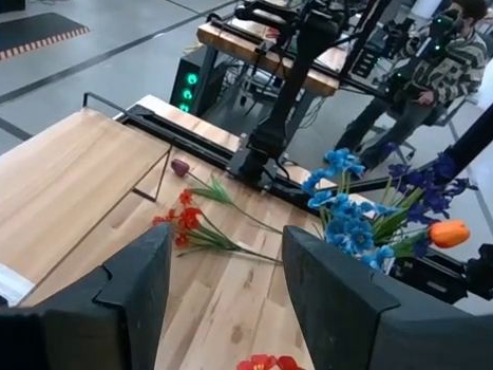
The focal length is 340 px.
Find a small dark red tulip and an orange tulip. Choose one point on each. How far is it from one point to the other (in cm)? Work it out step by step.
Small dark red tulip: at (178, 165), depth ≈ 82.8 cm
Orange tulip: at (448, 232), depth ≈ 44.1 cm
Offset in the image plane ≈ 38.9 cm
Depth offset = 82.8 − 44.1 = 38.7 cm
Straight-line distance = √(offset in the image plane² + depth offset²) = √(38.9² + 38.7²) = 54.9 cm
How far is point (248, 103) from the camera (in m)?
2.888
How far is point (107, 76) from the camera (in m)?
2.843
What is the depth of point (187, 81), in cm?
229.1
